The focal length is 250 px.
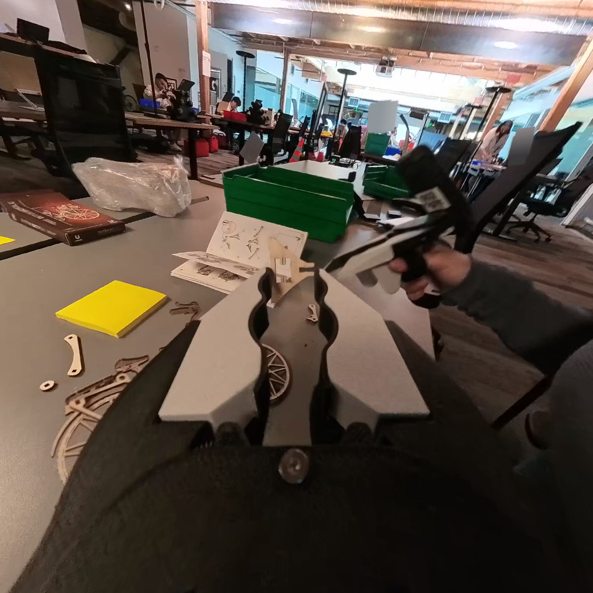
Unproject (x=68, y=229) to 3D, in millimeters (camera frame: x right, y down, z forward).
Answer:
(-357, -104, 390)

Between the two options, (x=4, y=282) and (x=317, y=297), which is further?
(x=4, y=282)

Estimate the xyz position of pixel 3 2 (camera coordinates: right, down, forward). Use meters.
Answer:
(-4.896, -4.927, 4.162)

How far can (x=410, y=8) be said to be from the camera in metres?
4.090

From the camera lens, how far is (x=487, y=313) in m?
0.305

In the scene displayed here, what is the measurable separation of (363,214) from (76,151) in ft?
6.577

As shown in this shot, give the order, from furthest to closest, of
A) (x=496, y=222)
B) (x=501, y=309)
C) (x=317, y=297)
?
(x=496, y=222)
(x=501, y=309)
(x=317, y=297)

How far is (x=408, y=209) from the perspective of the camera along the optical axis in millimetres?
975

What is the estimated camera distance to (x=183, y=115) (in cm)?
292.5

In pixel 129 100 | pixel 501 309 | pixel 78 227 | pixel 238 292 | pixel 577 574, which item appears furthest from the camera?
pixel 129 100

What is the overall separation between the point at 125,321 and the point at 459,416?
313mm

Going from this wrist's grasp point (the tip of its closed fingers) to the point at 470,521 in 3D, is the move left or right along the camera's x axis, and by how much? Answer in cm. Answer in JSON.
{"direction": "right", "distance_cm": 3.0}

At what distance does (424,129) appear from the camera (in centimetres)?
484.1

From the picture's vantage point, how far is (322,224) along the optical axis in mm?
547

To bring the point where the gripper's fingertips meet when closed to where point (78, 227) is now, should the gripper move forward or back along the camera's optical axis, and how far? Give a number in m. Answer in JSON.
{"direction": "forward", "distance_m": 0.253}

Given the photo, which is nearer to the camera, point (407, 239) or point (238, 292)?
point (238, 292)

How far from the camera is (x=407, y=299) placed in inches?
16.63

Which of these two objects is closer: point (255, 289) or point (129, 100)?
point (255, 289)

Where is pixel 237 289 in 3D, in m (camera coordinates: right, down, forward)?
(-0.027, -0.003, 0.112)

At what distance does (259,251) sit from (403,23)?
656.4cm

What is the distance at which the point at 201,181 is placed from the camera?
835 mm

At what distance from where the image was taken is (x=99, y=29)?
492.9 centimetres

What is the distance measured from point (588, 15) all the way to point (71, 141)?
6555 millimetres

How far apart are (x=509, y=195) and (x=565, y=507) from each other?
3.382 feet

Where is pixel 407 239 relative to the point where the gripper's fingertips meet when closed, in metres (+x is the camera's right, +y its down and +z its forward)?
(0.118, -0.045, 0.112)

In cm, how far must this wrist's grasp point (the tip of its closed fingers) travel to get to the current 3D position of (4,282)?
38.7

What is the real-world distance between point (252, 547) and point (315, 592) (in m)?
0.011
